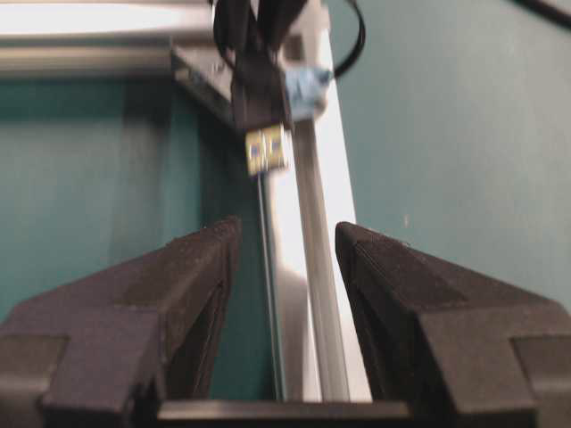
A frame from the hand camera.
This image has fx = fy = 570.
What's the distance to pixel (284, 254) from the camera position?
about 18.0 centimeters
Compute the depth of the rail near (313, 267) in camera coordinates.
about 18.4 centimeters
How far is pixel (401, 215) from where the picture was taken?
about 22.3 centimeters
Estimate depth: pixel (138, 300).
about 8.2 centimeters
What's the depth of pixel (560, 37) in this frame?
about 26.3 centimeters
